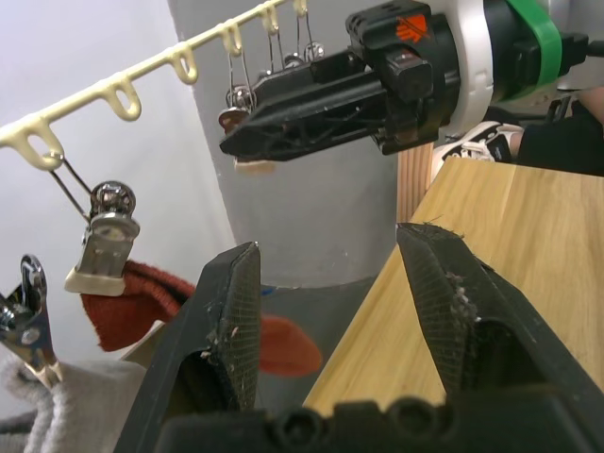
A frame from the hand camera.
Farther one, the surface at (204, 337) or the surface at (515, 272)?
the surface at (515, 272)
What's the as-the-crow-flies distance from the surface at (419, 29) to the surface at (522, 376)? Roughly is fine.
13 cm
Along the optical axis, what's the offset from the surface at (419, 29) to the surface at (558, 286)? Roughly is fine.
20 cm
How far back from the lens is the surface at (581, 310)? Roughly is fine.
33 cm
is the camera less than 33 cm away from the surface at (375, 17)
yes
